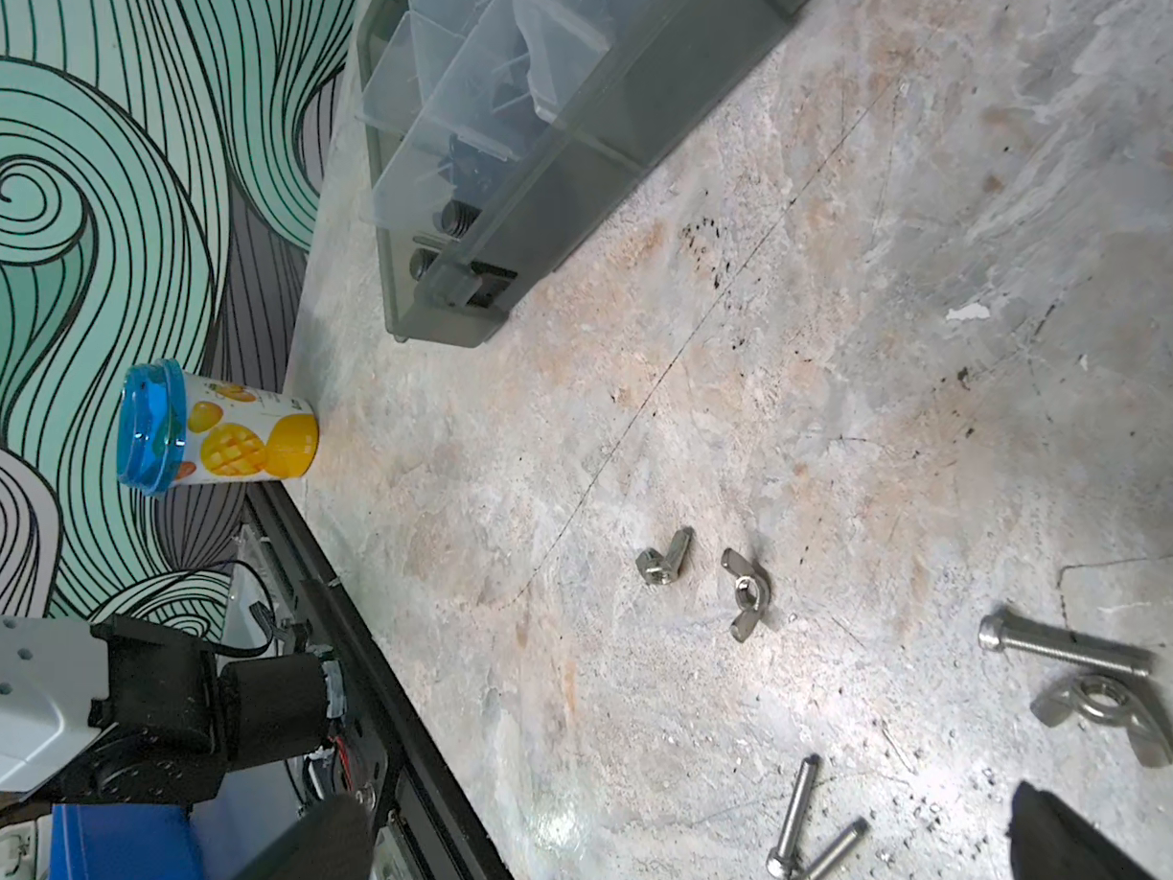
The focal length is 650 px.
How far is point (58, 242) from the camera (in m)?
0.520
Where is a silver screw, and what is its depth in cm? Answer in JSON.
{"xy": [780, 862], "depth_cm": 20.0}
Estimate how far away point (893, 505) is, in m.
0.189
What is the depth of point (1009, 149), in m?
0.174
